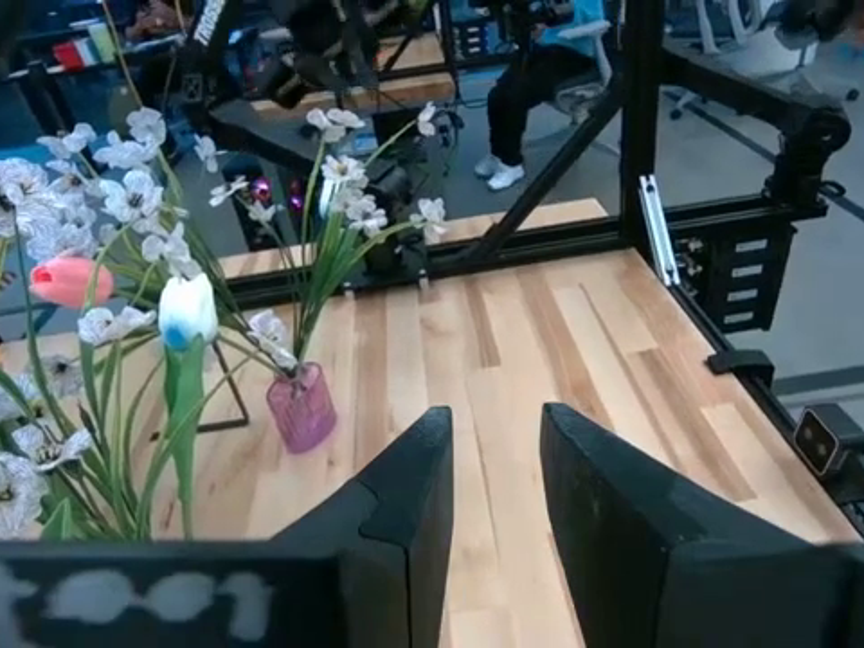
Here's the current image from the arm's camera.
If the image were mirrored left to right before planning, on which side, right or left, would the purple vase appear?
right

With pixel columns counted from the left edge, is the centre column minus the purple vase's column positive or negative?
positive

